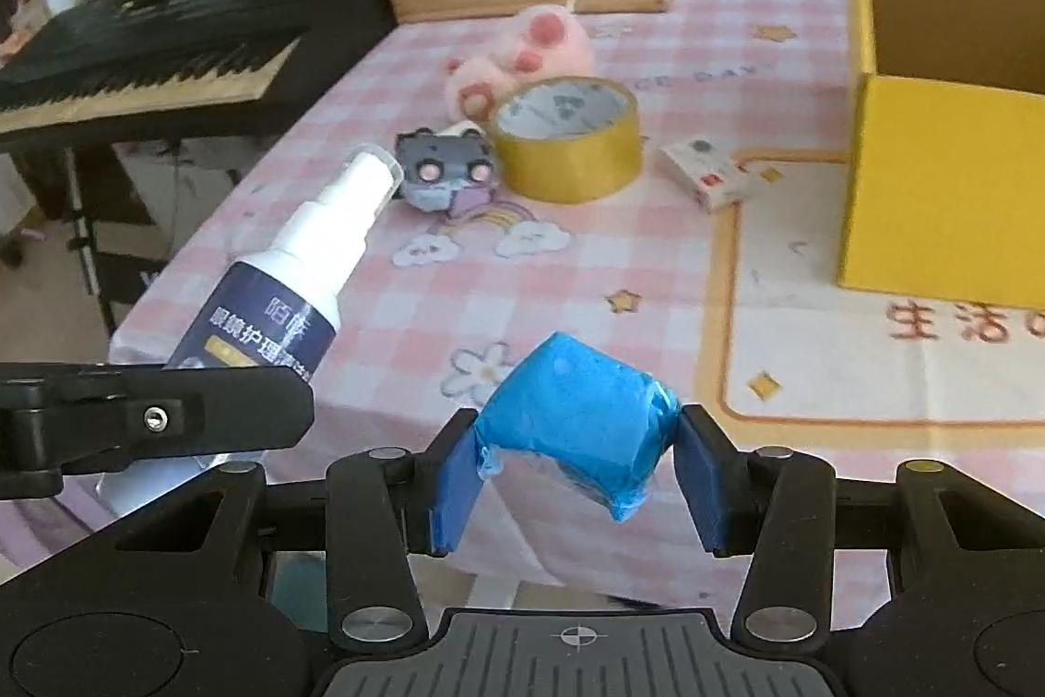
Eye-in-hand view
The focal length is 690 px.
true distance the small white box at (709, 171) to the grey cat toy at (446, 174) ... 146 mm
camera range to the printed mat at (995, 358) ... 273 mm
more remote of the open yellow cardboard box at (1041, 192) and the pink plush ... The pink plush
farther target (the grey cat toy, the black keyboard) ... The black keyboard
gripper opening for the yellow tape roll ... 86 mm
